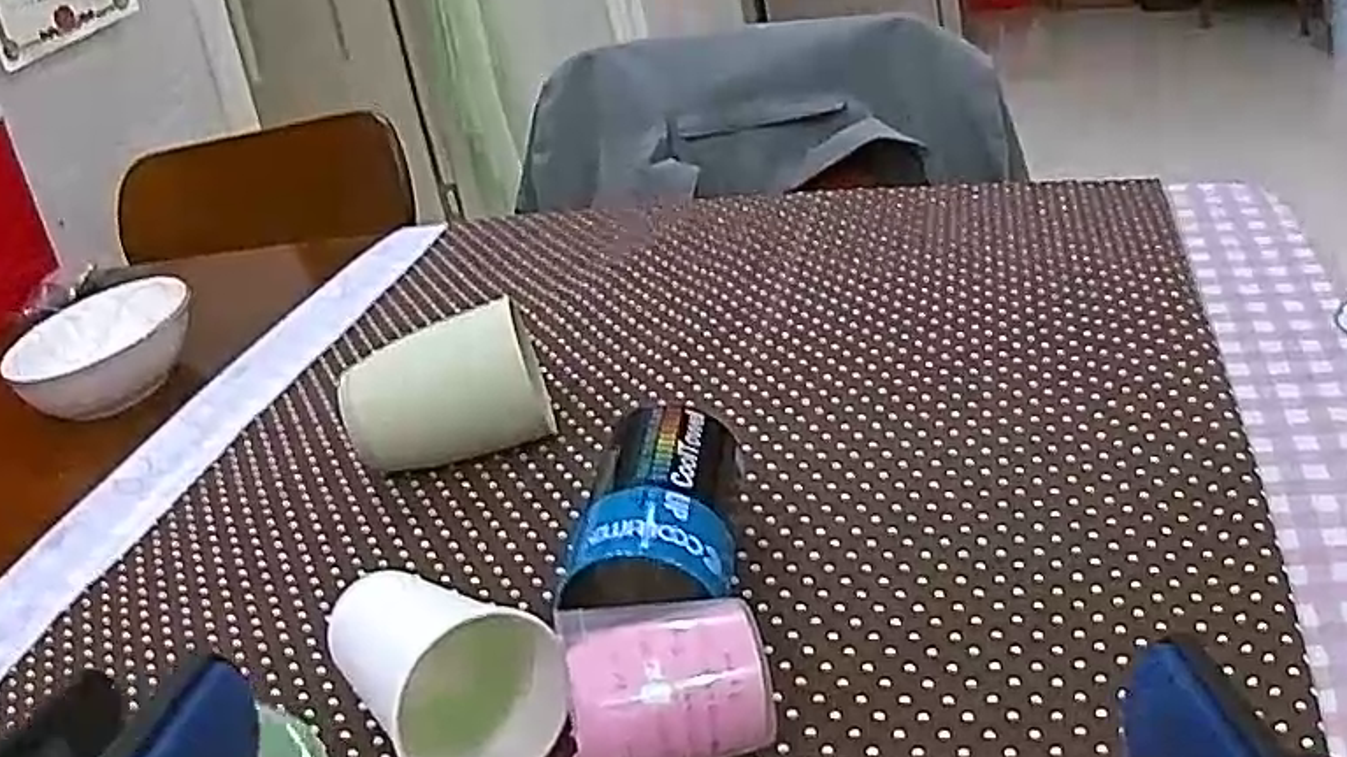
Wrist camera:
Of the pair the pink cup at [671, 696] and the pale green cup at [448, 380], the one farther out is the pale green cup.
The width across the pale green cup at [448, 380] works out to three inches.
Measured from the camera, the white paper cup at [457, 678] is fifteen inches away.
